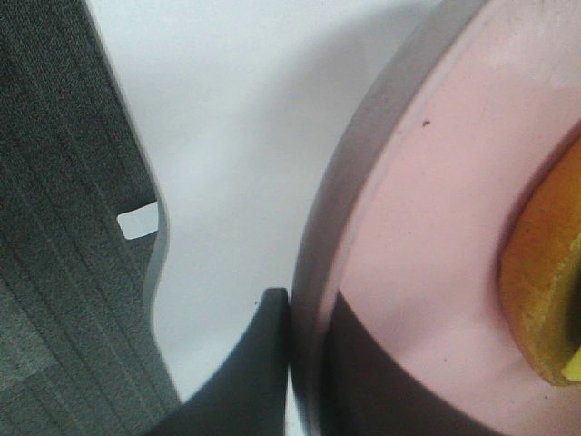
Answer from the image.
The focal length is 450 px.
What's the depth to the round pink plate located at [427, 209] (metres)? Just the number.
Answer: 0.123
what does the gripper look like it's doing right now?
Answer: It seems to be holding or reaching for the rim of a pink dish, though the exact task isn't clear.
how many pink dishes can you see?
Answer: There is one pink dish.
camera to the point at [343, 191] distance pls
I need it in metres. Just the number.
Answer: 0.088
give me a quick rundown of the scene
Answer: A close-up of a pink dish's rim fills much of the right side, with a yellow-orange object partly in view at the right edge. Behind it is a pale, curved-edged surface over dark grey textured material. A dark, blurry shape sits at the bottom by the rim.
